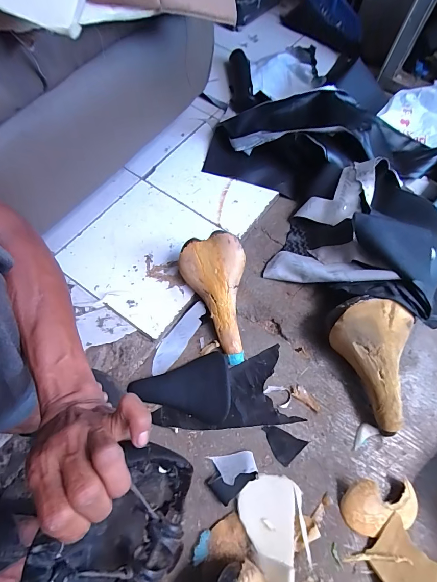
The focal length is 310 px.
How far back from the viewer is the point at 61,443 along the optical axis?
235mm

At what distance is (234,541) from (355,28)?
147.7 centimetres

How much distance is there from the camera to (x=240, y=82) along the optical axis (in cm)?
97.3

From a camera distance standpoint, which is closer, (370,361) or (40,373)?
(40,373)

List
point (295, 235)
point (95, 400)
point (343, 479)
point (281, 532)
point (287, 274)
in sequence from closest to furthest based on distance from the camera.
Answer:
point (95, 400), point (281, 532), point (343, 479), point (287, 274), point (295, 235)

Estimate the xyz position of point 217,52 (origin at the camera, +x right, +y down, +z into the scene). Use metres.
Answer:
(-0.003, -0.797, 1.037)

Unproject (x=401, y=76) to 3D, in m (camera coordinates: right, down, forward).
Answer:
(0.594, -0.696, 1.009)

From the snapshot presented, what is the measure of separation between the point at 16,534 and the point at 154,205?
639mm

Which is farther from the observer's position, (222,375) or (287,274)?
(287,274)

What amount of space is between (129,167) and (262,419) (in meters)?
0.65

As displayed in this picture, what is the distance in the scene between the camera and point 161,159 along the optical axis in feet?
2.64

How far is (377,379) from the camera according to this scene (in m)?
0.54

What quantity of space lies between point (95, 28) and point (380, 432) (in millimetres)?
781

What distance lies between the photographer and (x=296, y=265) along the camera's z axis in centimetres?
65.8

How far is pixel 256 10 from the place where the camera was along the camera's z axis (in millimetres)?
1096

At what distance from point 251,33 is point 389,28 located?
44.4cm

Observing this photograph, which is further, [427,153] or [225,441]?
[427,153]

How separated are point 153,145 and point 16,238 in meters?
0.57

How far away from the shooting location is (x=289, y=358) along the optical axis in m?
0.62

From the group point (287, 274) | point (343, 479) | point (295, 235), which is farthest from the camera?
point (295, 235)

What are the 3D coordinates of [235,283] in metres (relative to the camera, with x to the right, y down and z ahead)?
(0.033, -0.015, 0.619)

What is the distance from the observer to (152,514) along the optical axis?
26.0 cm

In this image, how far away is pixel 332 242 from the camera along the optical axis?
2.322 ft
